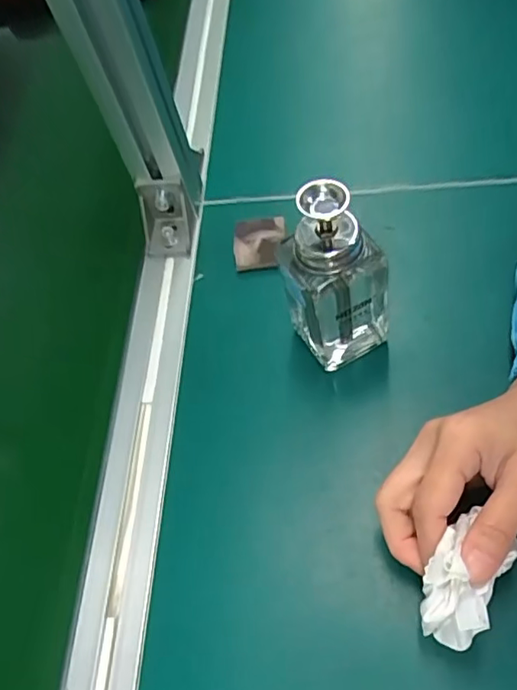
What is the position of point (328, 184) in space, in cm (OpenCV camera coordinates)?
(4.0, -8.0, 31.3)

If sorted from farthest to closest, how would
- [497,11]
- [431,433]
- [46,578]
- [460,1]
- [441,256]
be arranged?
[46,578]
[497,11]
[460,1]
[441,256]
[431,433]

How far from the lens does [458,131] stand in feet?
4.11

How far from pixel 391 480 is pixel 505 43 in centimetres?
113.4

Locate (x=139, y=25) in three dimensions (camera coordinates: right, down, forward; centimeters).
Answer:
(-6.5, -18.4, 39.5)

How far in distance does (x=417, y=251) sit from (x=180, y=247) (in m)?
0.18

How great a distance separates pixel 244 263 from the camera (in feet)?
1.48

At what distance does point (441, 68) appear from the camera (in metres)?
1.10

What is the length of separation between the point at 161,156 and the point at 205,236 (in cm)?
6.0

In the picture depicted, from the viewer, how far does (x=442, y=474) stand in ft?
0.86

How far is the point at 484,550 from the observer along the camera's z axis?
0.25 metres

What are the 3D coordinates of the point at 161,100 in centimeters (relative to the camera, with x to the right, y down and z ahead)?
(-5.9, -15.7, 43.1)

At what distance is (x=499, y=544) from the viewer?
0.805 ft

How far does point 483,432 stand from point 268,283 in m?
0.24

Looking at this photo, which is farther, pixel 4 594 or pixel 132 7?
pixel 4 594

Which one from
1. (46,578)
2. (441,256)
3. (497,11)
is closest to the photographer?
(441,256)

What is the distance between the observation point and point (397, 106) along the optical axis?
1.08m

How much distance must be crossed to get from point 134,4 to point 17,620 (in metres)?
1.41

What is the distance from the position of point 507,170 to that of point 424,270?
1.09m

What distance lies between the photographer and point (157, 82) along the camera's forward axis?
0.42 m

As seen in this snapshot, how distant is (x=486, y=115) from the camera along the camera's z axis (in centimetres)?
123.7

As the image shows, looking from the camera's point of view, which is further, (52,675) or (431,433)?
(52,675)

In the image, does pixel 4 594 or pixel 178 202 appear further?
pixel 4 594
